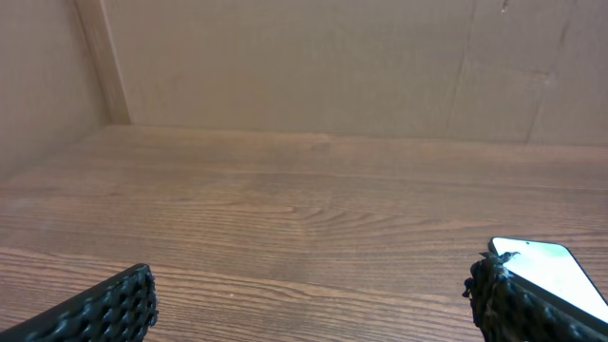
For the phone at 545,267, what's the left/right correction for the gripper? Should be 24.0cm right.
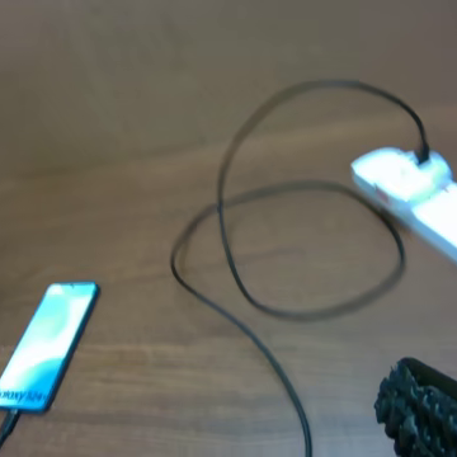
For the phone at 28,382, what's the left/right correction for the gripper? Should be 17.3cm left.
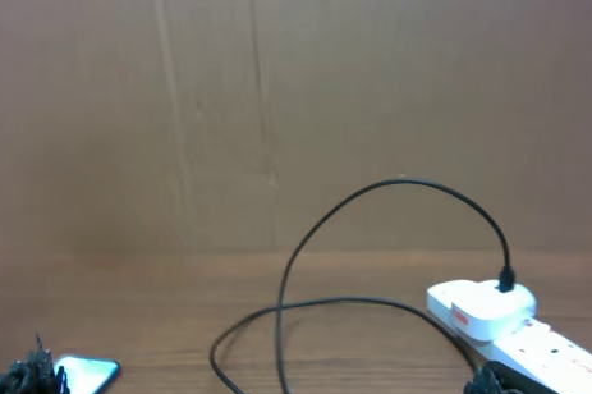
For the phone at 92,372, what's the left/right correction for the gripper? Should be 18.4cm left.
